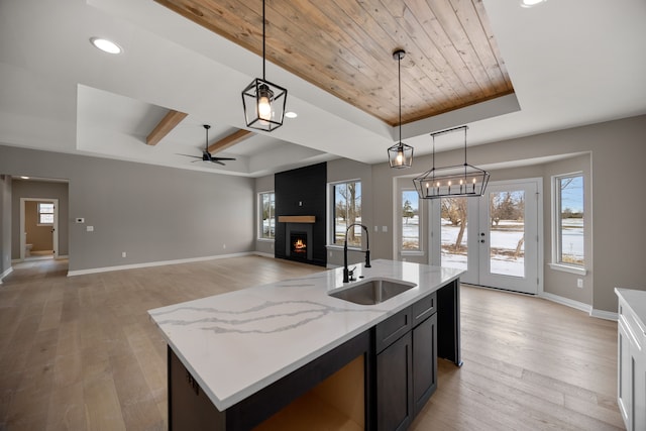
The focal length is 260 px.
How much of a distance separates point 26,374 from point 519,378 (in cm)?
421

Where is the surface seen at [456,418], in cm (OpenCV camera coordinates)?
(92, 139, 179)

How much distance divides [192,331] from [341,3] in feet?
7.34

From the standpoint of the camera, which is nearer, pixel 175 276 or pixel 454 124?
pixel 454 124

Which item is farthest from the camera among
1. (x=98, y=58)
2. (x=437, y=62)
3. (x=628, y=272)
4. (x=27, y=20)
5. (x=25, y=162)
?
(x=25, y=162)

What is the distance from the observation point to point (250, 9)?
1866mm

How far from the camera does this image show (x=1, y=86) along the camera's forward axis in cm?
333

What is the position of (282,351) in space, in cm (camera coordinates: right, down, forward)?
(-16, 52, 99)

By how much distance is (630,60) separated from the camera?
2.13 m

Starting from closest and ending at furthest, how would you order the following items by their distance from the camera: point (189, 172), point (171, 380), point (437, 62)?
point (171, 380) → point (437, 62) → point (189, 172)

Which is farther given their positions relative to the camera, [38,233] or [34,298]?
[38,233]

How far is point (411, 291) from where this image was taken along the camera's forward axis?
179 cm

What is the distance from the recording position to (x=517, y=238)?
4.59 meters

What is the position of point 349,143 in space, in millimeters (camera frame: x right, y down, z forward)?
(448, -1200, 4363)

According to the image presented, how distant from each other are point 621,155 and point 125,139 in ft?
28.9

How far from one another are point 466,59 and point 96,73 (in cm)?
334

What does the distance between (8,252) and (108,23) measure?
25.7 feet

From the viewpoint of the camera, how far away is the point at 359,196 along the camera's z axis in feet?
21.0

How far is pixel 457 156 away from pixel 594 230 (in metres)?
2.09

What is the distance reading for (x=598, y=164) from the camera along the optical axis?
3393 mm

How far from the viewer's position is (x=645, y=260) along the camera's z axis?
3.10 metres

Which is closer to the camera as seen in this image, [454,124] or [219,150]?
[454,124]

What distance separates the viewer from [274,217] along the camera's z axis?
9.01 meters
